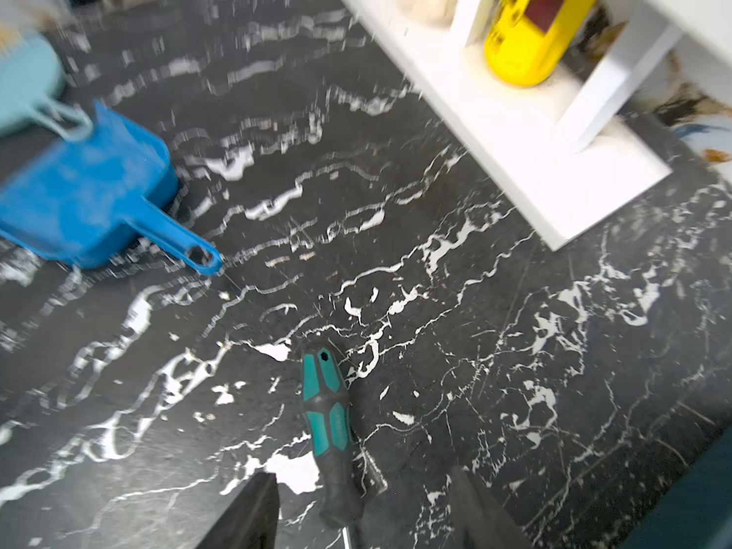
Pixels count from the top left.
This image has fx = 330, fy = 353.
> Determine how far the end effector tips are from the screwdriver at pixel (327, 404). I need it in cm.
around 10.7 centimetres
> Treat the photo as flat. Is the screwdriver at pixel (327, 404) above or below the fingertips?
above
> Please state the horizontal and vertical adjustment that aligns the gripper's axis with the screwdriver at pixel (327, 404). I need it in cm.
2.5 centimetres to the left, then 5.4 centimetres down
